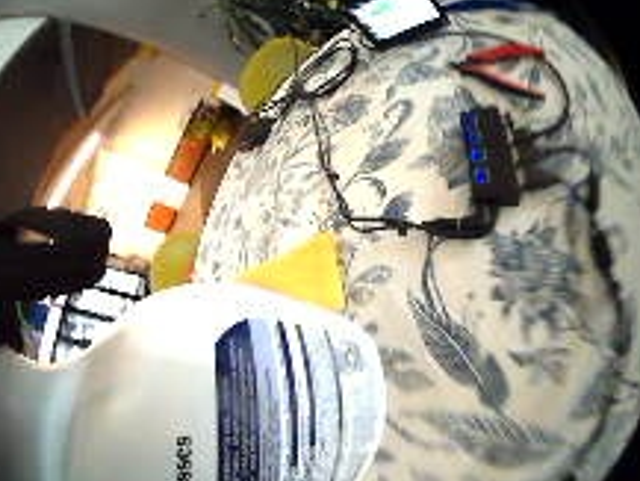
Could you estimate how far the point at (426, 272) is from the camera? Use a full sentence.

The range from the camera to the point at (426, 272) is 172 mm.

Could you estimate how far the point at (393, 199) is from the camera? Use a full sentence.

The range from the camera to the point at (393, 199) is 218 mm.

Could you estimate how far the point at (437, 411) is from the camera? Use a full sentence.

The range from the camera to the point at (437, 411) is 125 mm.

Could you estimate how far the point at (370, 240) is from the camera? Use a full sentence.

The range from the camera to the point at (370, 240) is 219 mm.

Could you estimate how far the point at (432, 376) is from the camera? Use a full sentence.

The range from the camera to the point at (432, 376) is 139 mm.

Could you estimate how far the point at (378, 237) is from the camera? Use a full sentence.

The range from the camera to the point at (378, 237) is 213 mm.

